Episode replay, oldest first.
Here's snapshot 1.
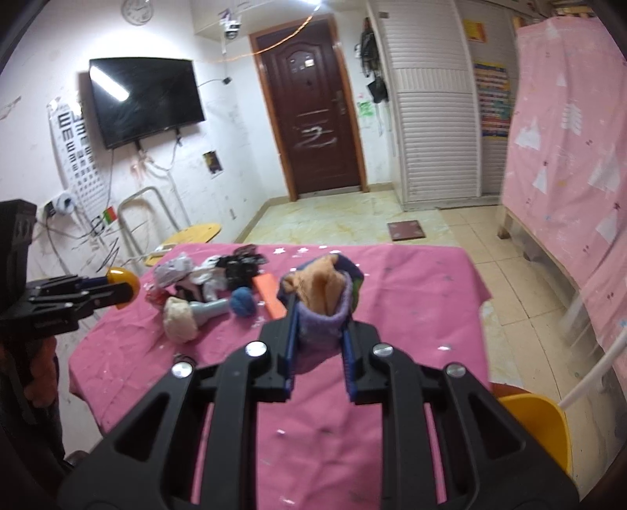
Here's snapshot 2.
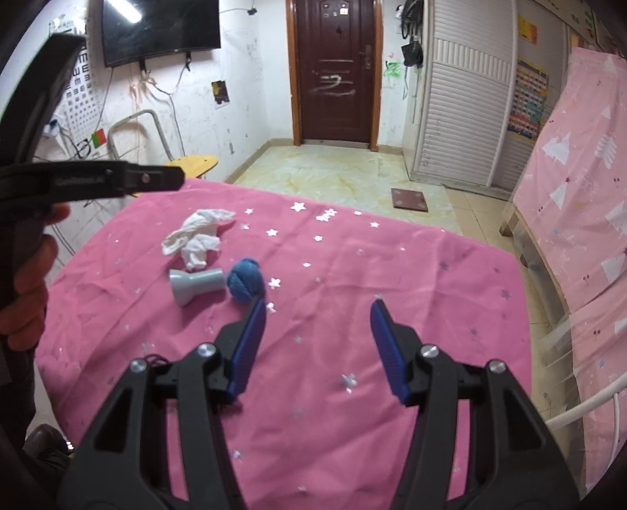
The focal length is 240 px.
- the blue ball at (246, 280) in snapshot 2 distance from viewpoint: 0.6 feet
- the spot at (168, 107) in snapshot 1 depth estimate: 3.7 feet
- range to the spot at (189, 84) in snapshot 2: 3.6 feet
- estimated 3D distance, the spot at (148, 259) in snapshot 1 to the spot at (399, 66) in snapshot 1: 6.8 feet
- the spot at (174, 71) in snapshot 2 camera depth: 3.0 feet
